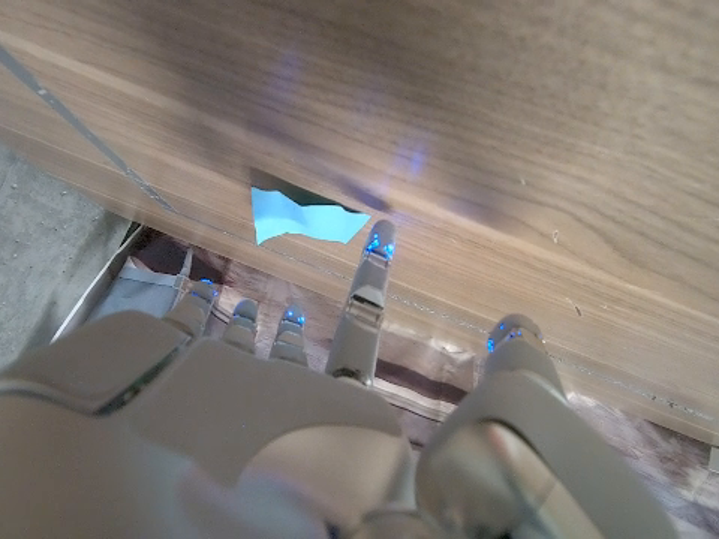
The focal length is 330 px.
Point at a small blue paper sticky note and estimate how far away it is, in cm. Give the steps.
Position in the image: (322, 222)
Opposite edges: (253, 215), (369, 215)
Apparent size = 369 − 253 = 116 px
Physical size ≈ 8.1 cm
Distance from the camera = focal length × physical size / apparent size = 330 × 8.1 / 116 = 23.0 cm
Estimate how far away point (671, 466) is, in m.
0.679
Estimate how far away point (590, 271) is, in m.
0.169
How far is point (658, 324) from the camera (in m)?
0.202
